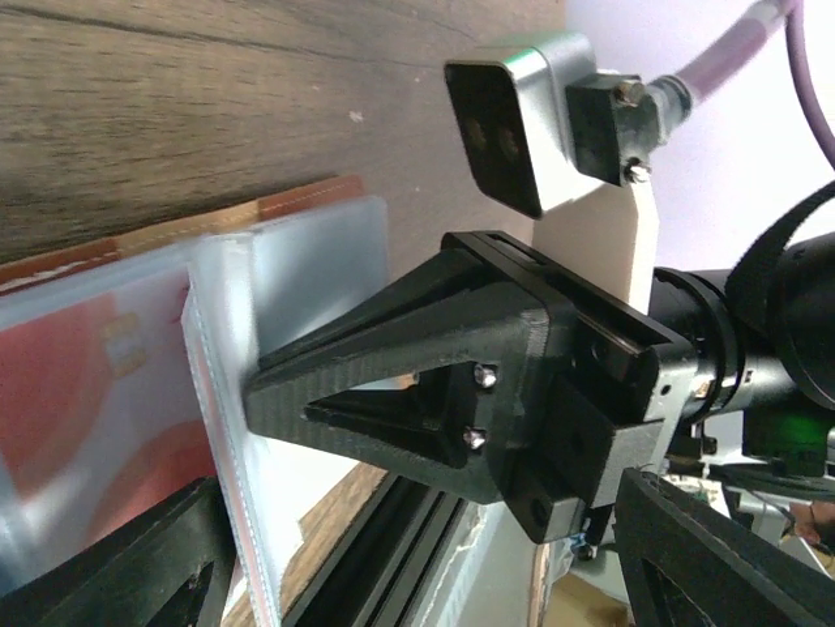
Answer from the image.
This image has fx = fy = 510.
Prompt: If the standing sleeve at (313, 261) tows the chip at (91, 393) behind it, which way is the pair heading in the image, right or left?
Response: Right.

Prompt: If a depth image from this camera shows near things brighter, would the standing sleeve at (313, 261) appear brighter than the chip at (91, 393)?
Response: No.

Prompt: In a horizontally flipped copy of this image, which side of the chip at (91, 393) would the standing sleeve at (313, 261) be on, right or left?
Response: Left.

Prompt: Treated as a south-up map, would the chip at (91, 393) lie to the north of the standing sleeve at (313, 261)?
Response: Yes.

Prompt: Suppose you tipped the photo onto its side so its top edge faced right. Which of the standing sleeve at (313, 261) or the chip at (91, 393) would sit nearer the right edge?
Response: The standing sleeve.

